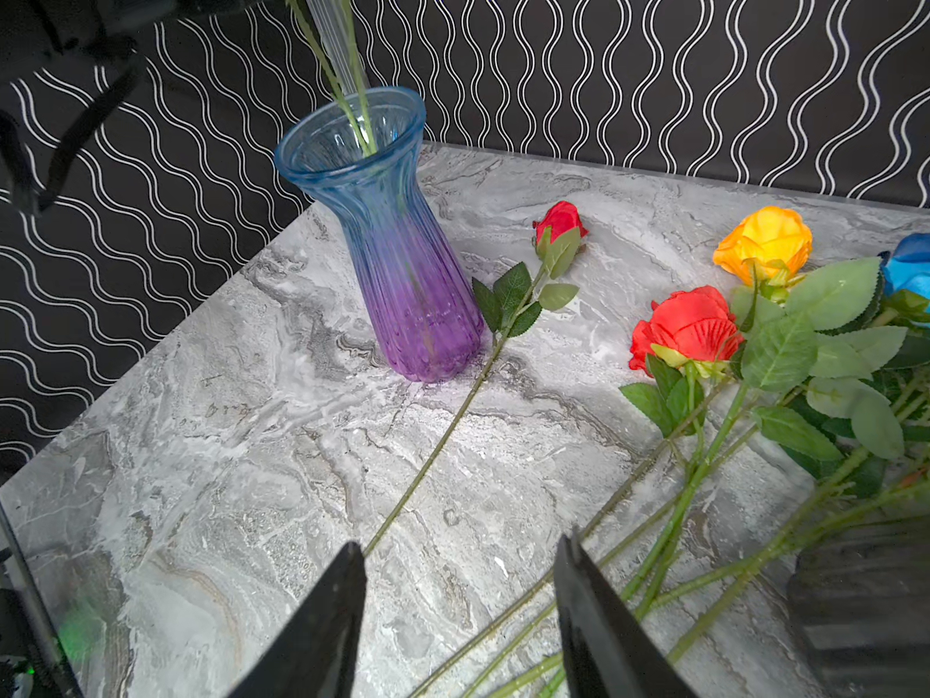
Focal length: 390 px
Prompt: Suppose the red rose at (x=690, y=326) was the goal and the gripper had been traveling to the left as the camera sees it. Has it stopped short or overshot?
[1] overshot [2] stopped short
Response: 1

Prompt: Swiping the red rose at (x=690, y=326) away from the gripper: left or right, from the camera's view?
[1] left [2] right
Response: 2

